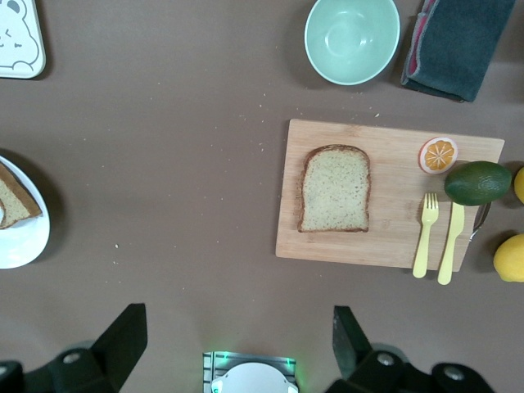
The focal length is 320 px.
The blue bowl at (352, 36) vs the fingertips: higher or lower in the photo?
Higher.
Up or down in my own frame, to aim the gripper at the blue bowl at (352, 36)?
Up.
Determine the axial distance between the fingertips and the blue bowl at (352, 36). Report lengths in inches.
Approx. 11.8 in.
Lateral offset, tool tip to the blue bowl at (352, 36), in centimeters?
Right: 13.6 cm.
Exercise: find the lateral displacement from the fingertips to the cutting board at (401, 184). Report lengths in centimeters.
Right: 23.4 cm.
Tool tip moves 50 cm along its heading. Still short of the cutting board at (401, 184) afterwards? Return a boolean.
False
